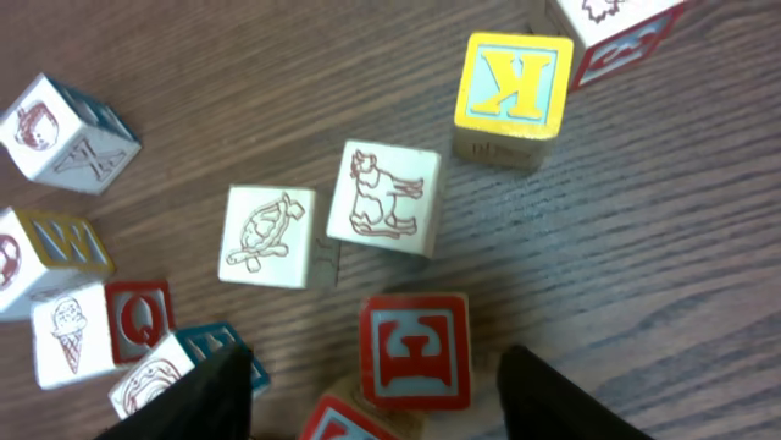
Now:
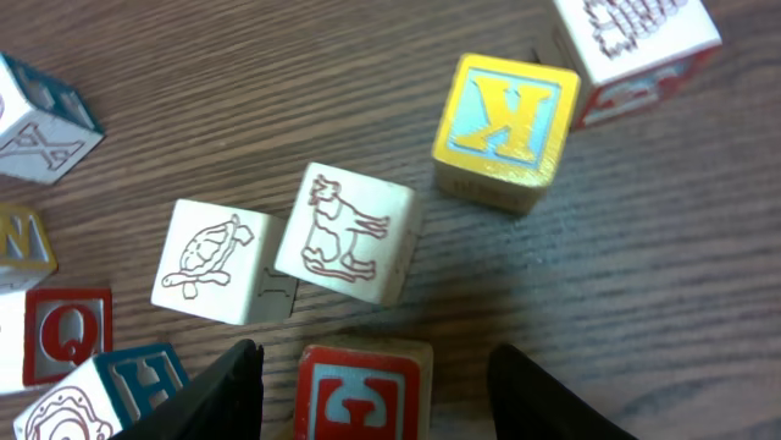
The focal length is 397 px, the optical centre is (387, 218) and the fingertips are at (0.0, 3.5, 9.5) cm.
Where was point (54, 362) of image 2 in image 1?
[133, 345]
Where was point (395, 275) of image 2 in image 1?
[431, 231]
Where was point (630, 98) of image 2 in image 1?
[617, 57]
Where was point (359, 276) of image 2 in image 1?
[403, 233]
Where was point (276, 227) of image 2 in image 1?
[321, 202]
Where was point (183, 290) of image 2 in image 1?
[247, 265]
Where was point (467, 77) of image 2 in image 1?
[477, 53]
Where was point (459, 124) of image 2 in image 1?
[474, 93]
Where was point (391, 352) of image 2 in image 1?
[437, 293]
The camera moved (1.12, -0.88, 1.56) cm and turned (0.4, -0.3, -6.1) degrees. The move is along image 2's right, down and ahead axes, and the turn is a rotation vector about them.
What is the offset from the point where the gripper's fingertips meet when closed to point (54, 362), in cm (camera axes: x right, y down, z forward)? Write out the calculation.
In image 1: (133, 345)
Lens distortion: small
Corrected for the turn = (133, 345) rotated by (-0.4, 0.3, 6.1) degrees = (123, 320)
Shift in x = 123 − 54 = 69 px
Pixels from centre = 123 − 387 = -264 px
Depth = (focal length × move right − pixels from centre × move ahead) / shift = (397 × 1.12 − (-264) × 1.56) / 69 = (444.64 − (-411.84)) / 69 = 856.48 / 69 = 12.4 cm
Right of the camera = (x − centre x) × depth / focal length = (54 − 387) × 12.4 / 397 = -10.4 cm
Down from the camera = (y − centre y) × depth / focal length = (362 − 218) × 12.4 / 397 = 4.5 cm
Offset = (right, down, depth) − fingertips = (-10.4, 4.5, 12.4) − (0.0, 3.5, 9.5) = (-10.4, 1.0, 2.9) cm
Would closing now pinch that exact spot? no
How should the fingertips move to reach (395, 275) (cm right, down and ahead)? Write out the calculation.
In image 1: (431, 231)
Lens distortion: small
Corrected for the turn = (431, 231) rotated by (-0.4, 0.3, 6.1) degrees = (431, 238)
Shift in y = 238 − 275 = -37 px
Pixels from centre = 238 − 218 = 20 px
Depth = (focal length × move down − pixels from centre × move ahead) / shift = (397 × (-0.88) − 20 × 1.56) / (-37) = (-349.36 − 31.2) / (-37) = -380.56 / (-37) = 10.3 cm
Right of the camera = (x − centre x) × depth / focal length = (395 − 387) × 10.3 / 397 = 0.2 cm
Down from the camera = (y − centre y) × depth / focal length = (275 − 218) × 10.3 / 397 = 1.5 cm
Offset = (right, down, depth) − fingertips = (0.2, 1.5, 10.3) − (0.0, 3.5, 9.5) = (0.2, -2.0, 0.8) cm
Would closing now pinch that exact spot? no
